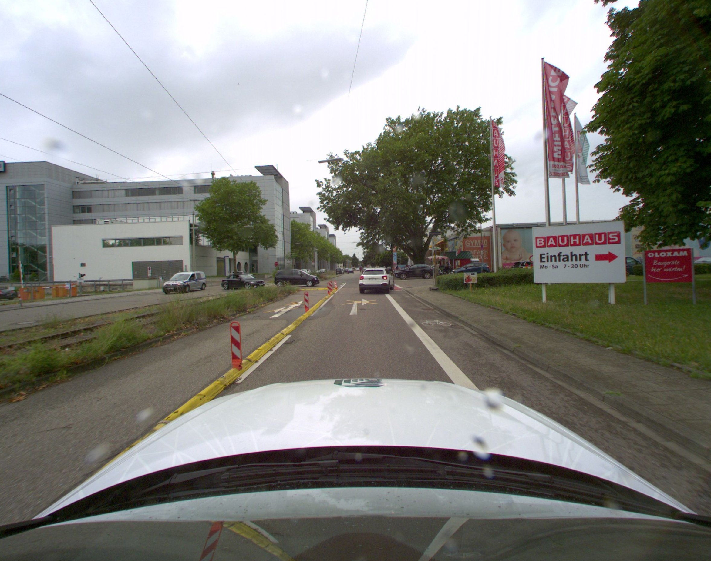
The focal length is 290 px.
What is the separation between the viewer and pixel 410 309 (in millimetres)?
11029

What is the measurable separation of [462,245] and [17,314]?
45.5m

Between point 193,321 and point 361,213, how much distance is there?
28.7m

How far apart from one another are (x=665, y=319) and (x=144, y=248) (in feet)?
196

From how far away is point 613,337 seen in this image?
205 inches

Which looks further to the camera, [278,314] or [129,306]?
[129,306]

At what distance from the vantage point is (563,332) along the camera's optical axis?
6.06 metres

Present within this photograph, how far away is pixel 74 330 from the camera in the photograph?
31.3 ft

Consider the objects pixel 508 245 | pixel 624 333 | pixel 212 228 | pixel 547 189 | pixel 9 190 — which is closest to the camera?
pixel 624 333

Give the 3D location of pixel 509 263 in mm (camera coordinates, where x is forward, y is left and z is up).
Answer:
(43060, -22459, 2514)

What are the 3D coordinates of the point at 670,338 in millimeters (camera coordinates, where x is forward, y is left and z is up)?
(5026, -5298, -959)

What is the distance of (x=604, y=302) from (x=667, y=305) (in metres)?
1.86

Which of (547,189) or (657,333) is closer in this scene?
(657,333)

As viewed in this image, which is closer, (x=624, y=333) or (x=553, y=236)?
(x=624, y=333)

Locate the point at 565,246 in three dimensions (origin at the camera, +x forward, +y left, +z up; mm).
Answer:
(10262, -7330, 1172)

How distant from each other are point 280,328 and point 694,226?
1562 centimetres

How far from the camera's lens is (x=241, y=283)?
2513cm

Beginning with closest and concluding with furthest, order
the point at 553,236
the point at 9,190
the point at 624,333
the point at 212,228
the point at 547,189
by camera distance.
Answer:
the point at 624,333, the point at 553,236, the point at 547,189, the point at 212,228, the point at 9,190

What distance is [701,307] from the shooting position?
8093 millimetres

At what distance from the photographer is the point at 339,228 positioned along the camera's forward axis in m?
39.0

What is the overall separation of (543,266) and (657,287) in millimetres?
6121

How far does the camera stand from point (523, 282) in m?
16.3

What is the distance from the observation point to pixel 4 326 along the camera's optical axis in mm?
10512
